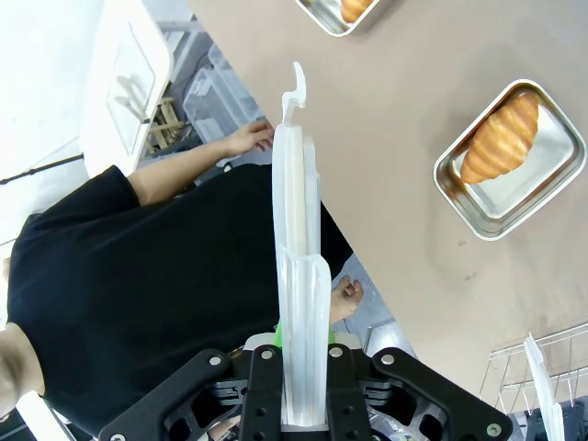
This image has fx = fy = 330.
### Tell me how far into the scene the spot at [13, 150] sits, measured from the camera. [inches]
~60.1 in

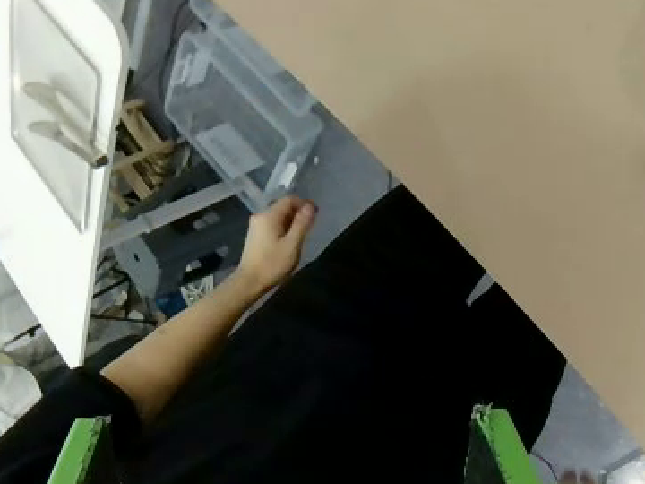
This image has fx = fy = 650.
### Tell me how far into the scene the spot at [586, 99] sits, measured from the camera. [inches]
~16.9 in

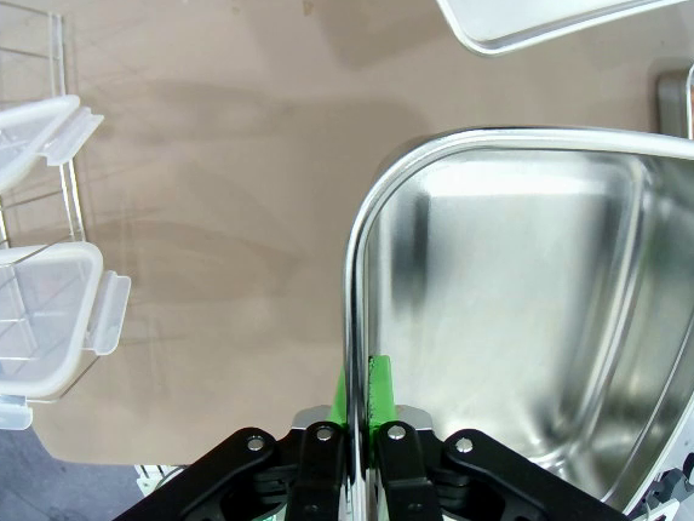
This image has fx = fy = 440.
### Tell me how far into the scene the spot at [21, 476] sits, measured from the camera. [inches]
~55.2 in

